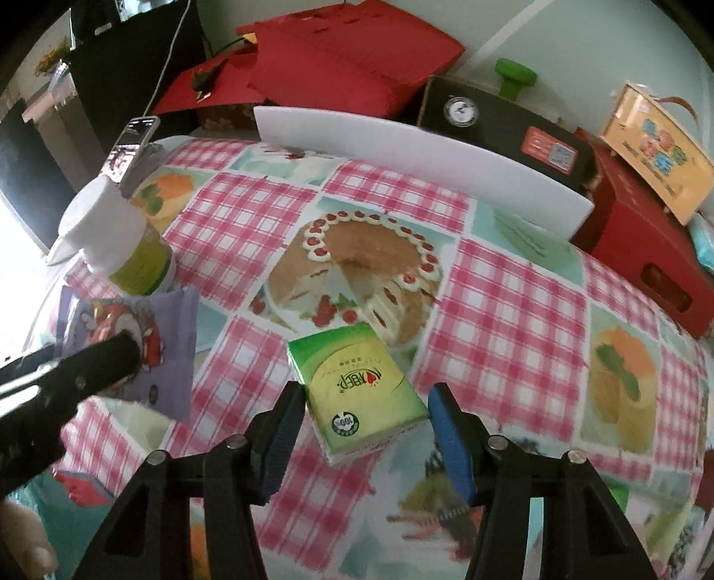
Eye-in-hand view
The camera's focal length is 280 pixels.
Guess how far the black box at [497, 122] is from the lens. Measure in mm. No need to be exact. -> 204 millimetres
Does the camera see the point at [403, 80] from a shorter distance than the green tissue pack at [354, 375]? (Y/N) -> N
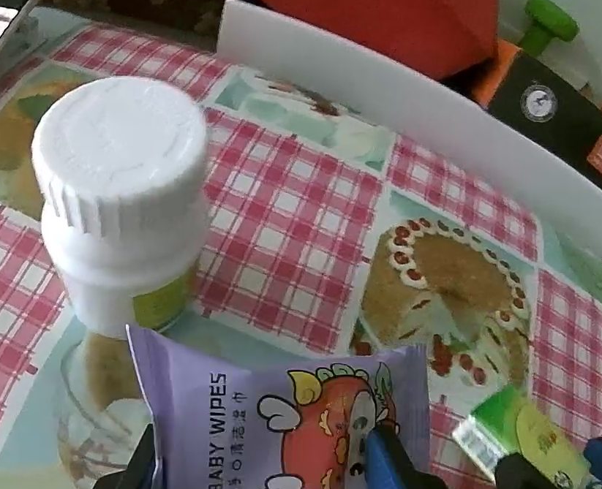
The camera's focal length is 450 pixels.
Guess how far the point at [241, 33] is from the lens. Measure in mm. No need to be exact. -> 325 millimetres
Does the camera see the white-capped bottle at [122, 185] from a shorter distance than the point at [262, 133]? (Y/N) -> Y
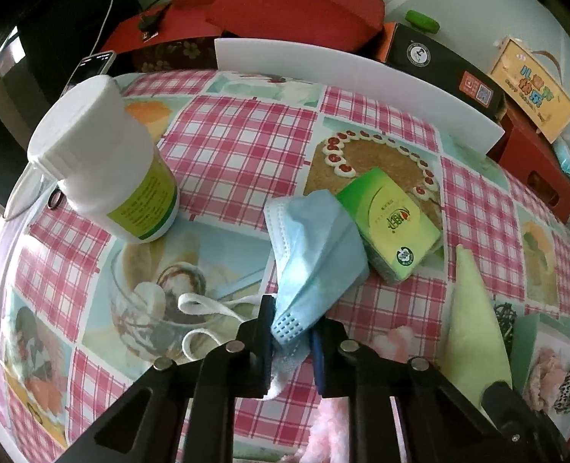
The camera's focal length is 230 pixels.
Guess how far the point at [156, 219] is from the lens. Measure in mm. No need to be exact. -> 119 millimetres
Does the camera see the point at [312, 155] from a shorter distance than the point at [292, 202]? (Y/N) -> N
